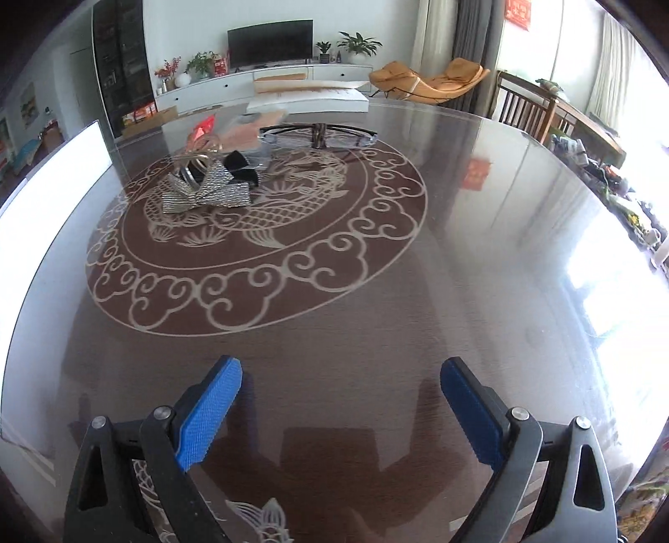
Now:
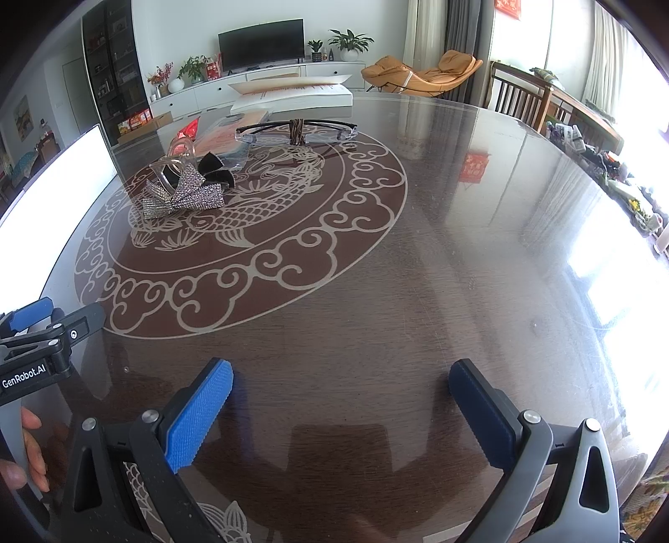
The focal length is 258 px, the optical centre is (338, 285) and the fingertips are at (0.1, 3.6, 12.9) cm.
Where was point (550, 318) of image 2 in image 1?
[545, 327]
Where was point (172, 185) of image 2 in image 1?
[196, 180]
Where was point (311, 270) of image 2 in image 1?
[343, 273]
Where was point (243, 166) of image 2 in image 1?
[267, 166]
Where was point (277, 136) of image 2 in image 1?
[297, 138]
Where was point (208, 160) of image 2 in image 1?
[233, 157]
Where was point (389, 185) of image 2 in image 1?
[411, 195]
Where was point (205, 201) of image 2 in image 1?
[231, 198]
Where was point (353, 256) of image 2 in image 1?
[383, 261]
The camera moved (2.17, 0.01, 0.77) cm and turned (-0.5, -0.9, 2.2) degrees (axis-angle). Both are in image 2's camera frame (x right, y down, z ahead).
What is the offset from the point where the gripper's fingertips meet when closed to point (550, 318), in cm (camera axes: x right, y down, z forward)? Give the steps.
In image 1: (545, 327)
Lens distortion: too large to triangulate
Depth: about 12.8 cm
Right of the camera: about 14.3 cm
Down from the camera: about 2.3 cm
From the fingertips = (right, down, depth) - fingertips = (14.3, 2.3, 12.8) - (0.1, 3.6, 12.9) = (14.2, -1.3, -0.1) cm
Is that point where the fingertips would close? no
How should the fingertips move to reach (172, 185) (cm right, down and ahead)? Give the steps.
In image 1: (196, 180)
Lens distortion: too large to triangulate
Depth: about 17.3 cm
Right of the camera: about -14.1 cm
Down from the camera: about -8.4 cm
From the fingertips = (right, down, depth) - fingertips = (-14.1, -8.4, 17.3) - (0.1, 3.6, 12.9) = (-14.2, -12.0, 4.4) cm
Is that point where the fingertips would close? no
